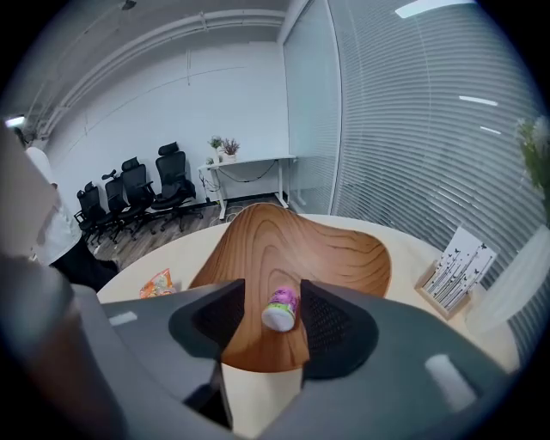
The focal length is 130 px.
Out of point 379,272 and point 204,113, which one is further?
point 204,113

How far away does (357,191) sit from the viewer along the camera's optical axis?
69.8 cm

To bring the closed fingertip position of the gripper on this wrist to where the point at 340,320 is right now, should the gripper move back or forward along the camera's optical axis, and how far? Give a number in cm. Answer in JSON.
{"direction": "back", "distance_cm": 5.6}

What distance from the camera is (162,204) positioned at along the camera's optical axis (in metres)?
1.376

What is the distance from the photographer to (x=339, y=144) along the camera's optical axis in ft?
2.446

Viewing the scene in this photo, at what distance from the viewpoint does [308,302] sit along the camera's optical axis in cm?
8.0

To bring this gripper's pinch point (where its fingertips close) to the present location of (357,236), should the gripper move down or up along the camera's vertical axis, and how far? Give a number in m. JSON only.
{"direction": "up", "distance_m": 0.024}

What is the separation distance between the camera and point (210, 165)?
4.497ft

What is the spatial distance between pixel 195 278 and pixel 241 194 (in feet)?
6.434

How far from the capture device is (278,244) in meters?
0.249

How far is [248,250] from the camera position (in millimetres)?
233

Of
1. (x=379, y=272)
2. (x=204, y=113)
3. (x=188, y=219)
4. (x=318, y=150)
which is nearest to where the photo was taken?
(x=379, y=272)

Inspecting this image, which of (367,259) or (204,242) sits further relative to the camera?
(204,242)

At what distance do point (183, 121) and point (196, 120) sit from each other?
8.27 inches

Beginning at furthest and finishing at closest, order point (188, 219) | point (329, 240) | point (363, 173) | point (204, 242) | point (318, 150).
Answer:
1. point (188, 219)
2. point (318, 150)
3. point (363, 173)
4. point (204, 242)
5. point (329, 240)

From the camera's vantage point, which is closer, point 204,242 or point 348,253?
point 348,253

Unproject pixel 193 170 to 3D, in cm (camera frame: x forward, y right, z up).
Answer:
(172.2, -121.1, 71.6)

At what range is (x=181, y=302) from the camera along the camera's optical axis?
0.051 meters

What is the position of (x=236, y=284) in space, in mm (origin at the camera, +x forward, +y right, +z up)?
(87, -27, -49)

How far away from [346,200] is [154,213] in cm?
290.6

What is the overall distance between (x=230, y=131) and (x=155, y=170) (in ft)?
4.489

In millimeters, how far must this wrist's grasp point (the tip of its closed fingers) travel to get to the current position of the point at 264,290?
106

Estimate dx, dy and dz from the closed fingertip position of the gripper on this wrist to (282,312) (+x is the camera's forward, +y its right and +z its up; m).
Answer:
(0.002, 0.015, -0.038)

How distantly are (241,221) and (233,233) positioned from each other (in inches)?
1.08

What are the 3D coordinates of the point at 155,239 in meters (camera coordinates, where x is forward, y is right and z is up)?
(1.431, -1.644, -0.303)

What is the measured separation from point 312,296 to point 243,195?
6.725 ft

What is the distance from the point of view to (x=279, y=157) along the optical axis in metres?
1.535
